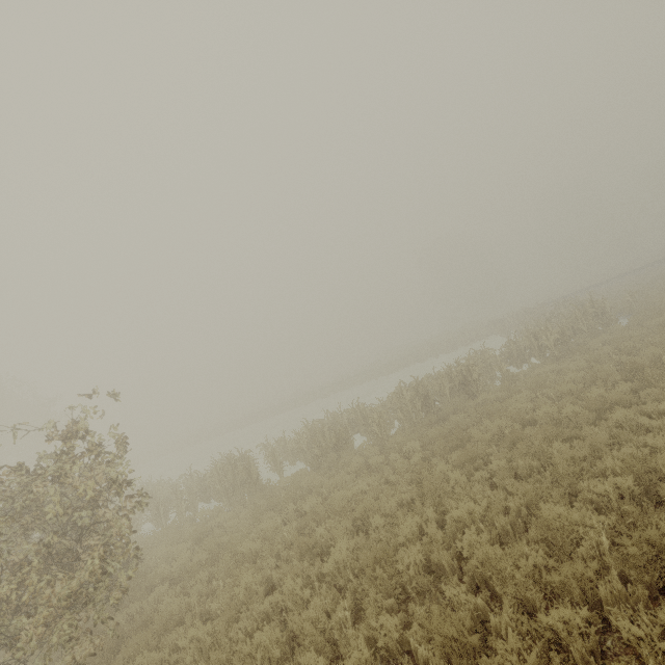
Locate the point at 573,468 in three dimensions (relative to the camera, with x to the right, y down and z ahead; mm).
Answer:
(4618, 2603, 6383)

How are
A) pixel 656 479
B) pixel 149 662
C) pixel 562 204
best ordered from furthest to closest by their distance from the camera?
pixel 562 204
pixel 149 662
pixel 656 479

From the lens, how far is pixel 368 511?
809cm

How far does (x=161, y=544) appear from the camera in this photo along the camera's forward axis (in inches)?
436

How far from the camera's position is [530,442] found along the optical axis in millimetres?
7668

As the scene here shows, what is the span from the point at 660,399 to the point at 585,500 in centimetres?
437

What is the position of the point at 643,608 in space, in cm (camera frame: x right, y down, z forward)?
(339, 300, 362)

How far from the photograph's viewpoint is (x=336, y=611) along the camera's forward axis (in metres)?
5.09

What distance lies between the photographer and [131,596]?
7883mm

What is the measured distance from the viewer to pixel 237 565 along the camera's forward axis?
8383 millimetres

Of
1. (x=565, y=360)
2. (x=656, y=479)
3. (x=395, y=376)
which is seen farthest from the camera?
(x=395, y=376)

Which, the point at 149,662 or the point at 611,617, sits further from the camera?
the point at 149,662

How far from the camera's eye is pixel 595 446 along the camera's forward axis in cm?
680

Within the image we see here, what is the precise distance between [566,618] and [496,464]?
187 inches

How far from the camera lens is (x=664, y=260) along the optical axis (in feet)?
110

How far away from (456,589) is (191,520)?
1168 cm

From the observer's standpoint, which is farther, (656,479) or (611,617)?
(656,479)

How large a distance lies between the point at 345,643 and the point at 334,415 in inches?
452

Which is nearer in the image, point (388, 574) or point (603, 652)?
point (603, 652)

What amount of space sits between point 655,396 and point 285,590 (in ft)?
30.7
